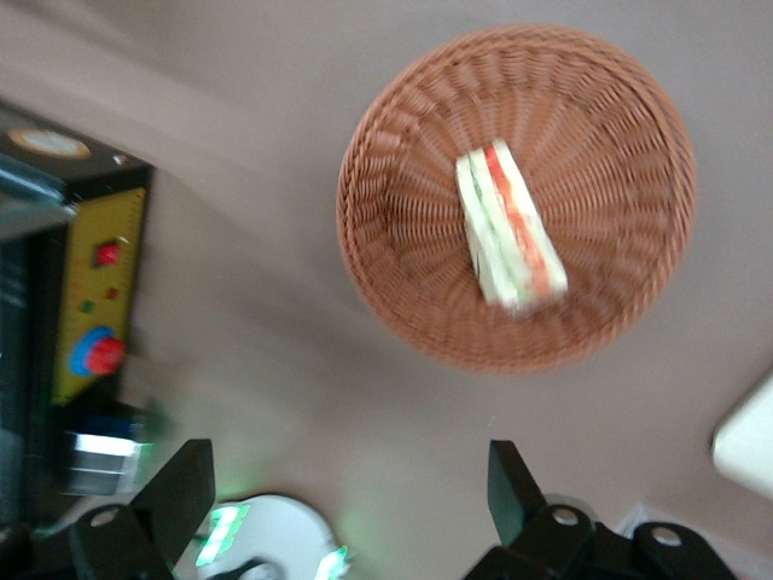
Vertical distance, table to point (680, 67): 0.0 cm
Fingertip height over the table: 32.9 cm
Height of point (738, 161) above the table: 0.0 cm
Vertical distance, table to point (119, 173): 5.4 cm
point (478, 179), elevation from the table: 4.7 cm
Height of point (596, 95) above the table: 2.4 cm
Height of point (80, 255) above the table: 10.0 cm
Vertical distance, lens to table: 45.6 cm
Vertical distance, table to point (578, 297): 1.9 cm
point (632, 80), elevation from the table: 5.2 cm
